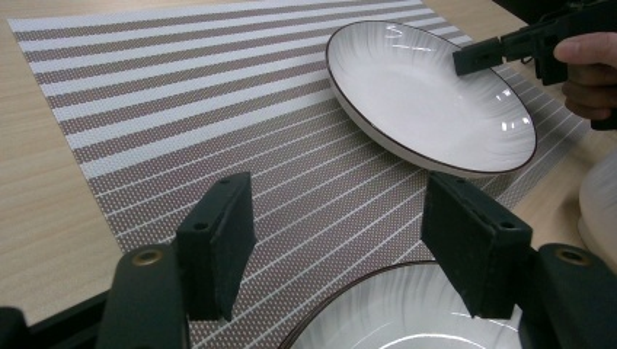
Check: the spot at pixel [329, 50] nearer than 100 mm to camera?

No

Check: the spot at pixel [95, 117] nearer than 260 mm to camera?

Yes

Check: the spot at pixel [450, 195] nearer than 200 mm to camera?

Yes

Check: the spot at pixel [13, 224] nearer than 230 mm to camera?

Yes

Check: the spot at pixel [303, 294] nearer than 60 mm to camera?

No

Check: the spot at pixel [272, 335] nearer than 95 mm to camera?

No

